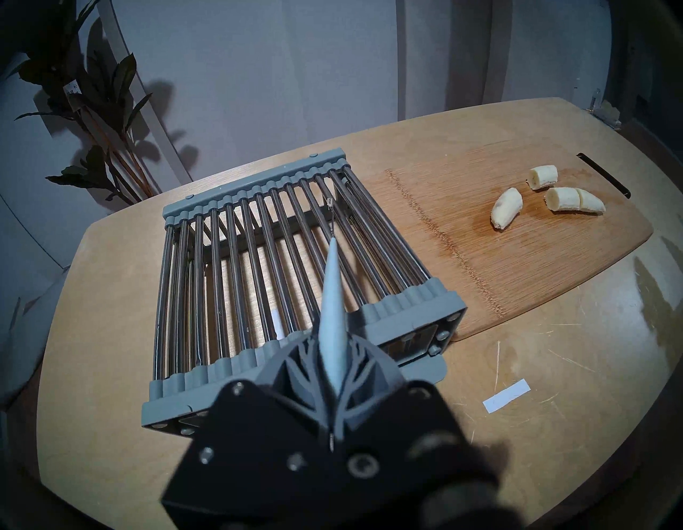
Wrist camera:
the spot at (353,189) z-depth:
0.27 m
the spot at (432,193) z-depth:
0.33 m
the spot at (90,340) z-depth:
0.28 m
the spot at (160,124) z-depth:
1.23 m
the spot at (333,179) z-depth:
0.27 m
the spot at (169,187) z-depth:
1.33 m
